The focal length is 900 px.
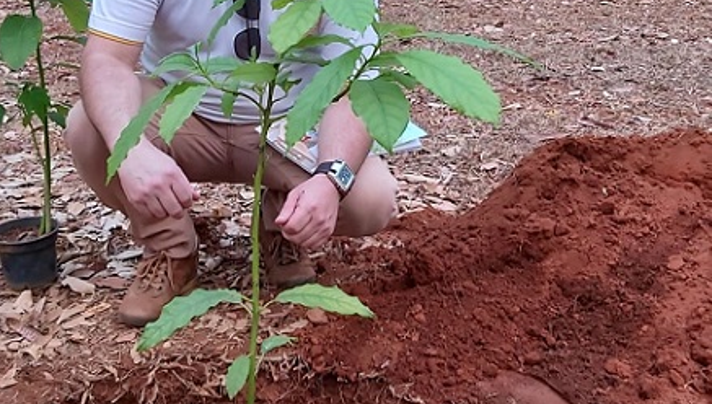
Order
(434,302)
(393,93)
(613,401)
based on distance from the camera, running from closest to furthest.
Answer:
(393,93)
(613,401)
(434,302)

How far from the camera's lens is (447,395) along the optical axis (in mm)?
2010

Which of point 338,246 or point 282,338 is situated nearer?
point 282,338

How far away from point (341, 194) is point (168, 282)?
1.88 feet

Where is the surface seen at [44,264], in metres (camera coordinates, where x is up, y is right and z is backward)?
(-0.17, -0.82, -2.34)

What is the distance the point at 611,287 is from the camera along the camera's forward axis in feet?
7.00

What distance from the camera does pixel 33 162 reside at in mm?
3256

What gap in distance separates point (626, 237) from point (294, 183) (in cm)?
83

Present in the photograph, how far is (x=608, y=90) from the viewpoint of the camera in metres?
4.27

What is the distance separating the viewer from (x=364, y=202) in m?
2.24

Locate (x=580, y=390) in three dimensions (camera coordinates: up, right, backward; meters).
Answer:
(-0.39, 0.47, -1.96)

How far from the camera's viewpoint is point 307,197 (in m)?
1.87

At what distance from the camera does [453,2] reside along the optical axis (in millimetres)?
6473

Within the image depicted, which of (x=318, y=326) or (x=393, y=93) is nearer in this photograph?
(x=393, y=93)

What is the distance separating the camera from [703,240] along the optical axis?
6.97 feet

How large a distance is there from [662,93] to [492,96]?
3.24 metres

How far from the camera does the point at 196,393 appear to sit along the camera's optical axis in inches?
80.1

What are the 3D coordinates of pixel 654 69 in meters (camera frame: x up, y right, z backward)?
(0.67, 1.49, -4.63)

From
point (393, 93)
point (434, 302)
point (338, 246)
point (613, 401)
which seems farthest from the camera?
point (338, 246)

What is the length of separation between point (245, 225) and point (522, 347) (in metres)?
1.07

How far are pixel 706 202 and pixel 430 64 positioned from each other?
1277 mm

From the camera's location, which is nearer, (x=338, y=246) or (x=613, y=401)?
(x=613, y=401)

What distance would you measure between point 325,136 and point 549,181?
802 mm
